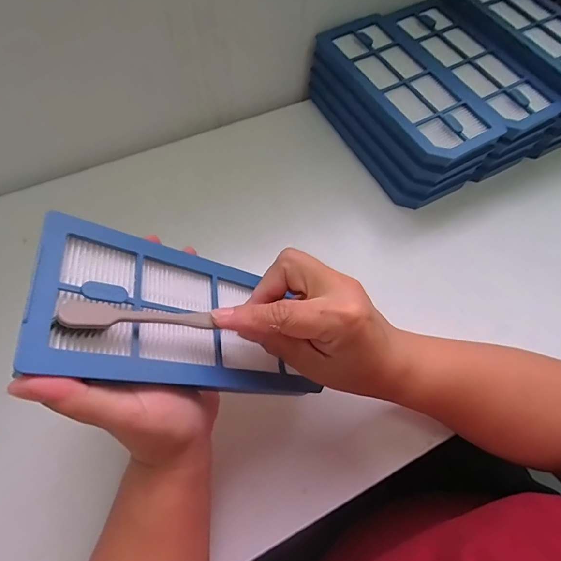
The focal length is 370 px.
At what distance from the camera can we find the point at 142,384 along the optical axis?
0.19m

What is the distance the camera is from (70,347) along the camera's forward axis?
0.575 feet

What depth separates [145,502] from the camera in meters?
0.20

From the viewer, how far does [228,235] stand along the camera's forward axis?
2.039ft

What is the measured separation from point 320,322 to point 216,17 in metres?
0.32

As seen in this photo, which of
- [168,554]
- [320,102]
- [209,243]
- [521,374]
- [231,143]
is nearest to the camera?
[168,554]

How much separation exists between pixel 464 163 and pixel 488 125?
3.9 centimetres

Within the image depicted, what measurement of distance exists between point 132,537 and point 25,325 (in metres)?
0.13

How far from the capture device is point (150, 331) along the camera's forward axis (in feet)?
0.69

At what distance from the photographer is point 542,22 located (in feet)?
1.35

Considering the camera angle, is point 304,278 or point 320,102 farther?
point 320,102

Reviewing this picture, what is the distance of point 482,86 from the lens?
1.328 feet

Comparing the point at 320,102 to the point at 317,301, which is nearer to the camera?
the point at 317,301

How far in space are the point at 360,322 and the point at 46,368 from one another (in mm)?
152

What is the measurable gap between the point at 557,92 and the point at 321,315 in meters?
0.38

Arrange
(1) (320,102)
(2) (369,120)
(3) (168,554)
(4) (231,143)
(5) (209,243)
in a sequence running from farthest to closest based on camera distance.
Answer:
(5) (209,243) → (4) (231,143) → (1) (320,102) → (2) (369,120) → (3) (168,554)

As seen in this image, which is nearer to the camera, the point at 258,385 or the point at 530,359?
the point at 258,385

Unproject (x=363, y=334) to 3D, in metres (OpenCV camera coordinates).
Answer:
(0.046, 0.030, 0.207)

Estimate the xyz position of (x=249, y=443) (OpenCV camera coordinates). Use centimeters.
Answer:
(-2.4, 13.0, 29.7)

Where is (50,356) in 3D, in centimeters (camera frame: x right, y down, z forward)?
(-10.2, 3.4, 16.6)

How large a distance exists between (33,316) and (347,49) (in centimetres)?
41.4

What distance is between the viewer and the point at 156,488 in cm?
20.1

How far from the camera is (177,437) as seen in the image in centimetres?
19.7
